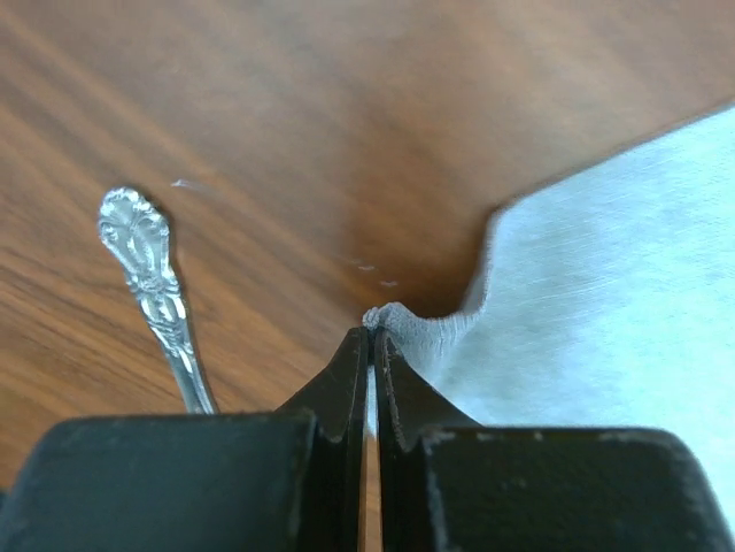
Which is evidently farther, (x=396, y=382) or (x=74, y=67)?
(x=74, y=67)

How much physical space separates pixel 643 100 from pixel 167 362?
0.193 metres

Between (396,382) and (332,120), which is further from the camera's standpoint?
(332,120)

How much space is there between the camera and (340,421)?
0.075 metres

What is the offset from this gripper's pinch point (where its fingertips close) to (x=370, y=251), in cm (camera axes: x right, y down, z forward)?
(-0.1, -2.9, 0.4)

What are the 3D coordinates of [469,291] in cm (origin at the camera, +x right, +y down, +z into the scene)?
(3.2, 0.3, 15.6)

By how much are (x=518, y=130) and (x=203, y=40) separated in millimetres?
95

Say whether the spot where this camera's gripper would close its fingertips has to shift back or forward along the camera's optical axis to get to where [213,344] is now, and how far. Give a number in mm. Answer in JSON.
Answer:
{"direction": "forward", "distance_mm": 31}

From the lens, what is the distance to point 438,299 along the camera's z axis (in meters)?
0.159

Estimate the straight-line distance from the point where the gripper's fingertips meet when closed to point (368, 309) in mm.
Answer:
17

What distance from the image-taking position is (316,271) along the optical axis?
0.160 metres

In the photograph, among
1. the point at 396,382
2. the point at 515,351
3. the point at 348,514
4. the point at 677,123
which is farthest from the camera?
the point at 515,351

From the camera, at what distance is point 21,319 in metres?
0.186

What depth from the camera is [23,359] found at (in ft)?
0.644

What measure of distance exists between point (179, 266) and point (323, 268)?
2.12 inches

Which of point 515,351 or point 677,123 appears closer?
point 677,123

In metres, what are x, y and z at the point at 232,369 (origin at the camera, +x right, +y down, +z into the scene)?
(-0.059, 0.035, 0.185)

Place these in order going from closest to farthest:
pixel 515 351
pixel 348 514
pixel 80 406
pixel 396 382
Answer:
1. pixel 348 514
2. pixel 396 382
3. pixel 515 351
4. pixel 80 406

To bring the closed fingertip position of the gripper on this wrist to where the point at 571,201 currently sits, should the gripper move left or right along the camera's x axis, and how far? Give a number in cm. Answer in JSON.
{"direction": "right", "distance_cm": 6.1}

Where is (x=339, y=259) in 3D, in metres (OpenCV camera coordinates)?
(-0.013, -0.008, 0.157)

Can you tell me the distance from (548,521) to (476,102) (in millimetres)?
121

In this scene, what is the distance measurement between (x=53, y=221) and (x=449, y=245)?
0.143 metres

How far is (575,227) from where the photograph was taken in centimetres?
14.1

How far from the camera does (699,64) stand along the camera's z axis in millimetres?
118

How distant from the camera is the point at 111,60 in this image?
13.5 centimetres

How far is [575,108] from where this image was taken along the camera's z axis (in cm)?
12.6

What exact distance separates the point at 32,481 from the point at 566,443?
0.124ft
